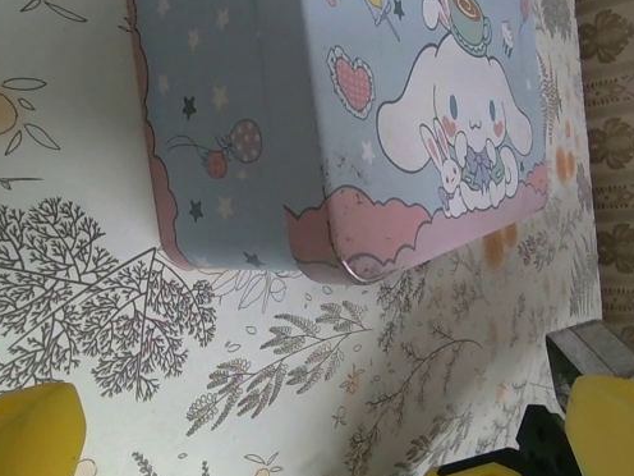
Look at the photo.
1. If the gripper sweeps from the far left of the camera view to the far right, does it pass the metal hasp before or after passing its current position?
After.
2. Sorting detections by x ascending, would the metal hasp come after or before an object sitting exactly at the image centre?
After.
